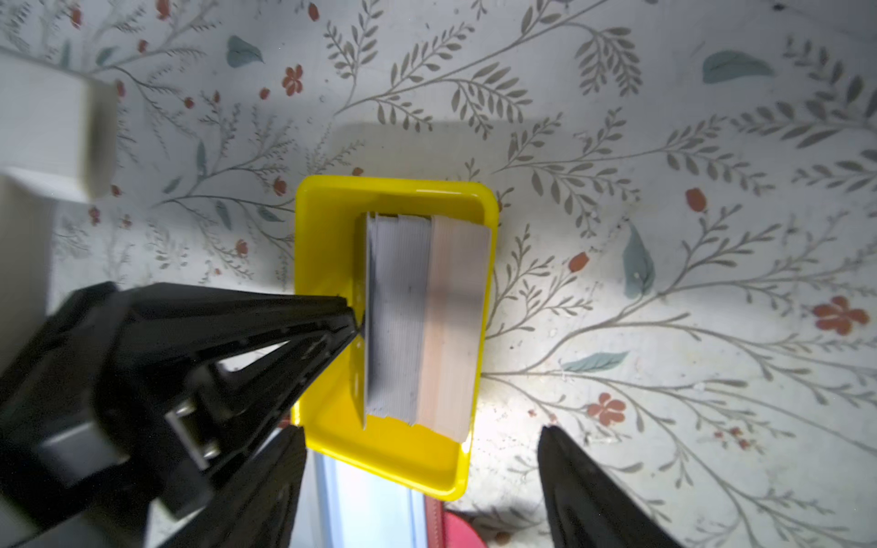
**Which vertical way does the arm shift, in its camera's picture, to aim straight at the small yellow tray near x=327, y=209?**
up

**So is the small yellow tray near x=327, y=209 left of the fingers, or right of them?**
left

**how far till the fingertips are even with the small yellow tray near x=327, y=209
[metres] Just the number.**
0.082

